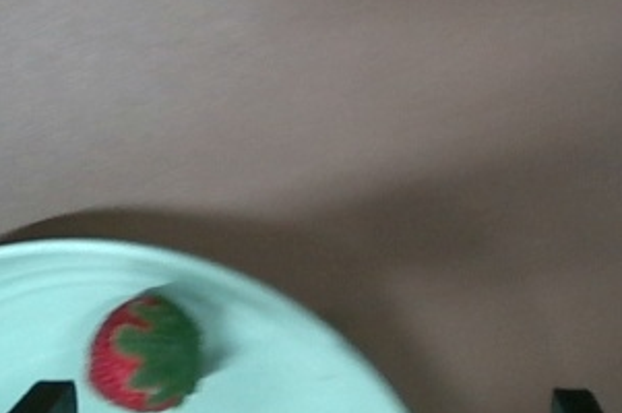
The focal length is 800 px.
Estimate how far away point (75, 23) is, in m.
0.221
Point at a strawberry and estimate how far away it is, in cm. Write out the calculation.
Position in the image: (145, 343)
Edge pixels: (144, 294), (144, 409)
Span in pixels = 409 - 294 = 115 px
Real span ≈ 3.0 cm
Distance from the camera = focal length * real span / span in pixels = 800 * 3.0 / 115 = 20.9 cm
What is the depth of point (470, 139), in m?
0.227
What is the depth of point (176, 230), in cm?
23.1
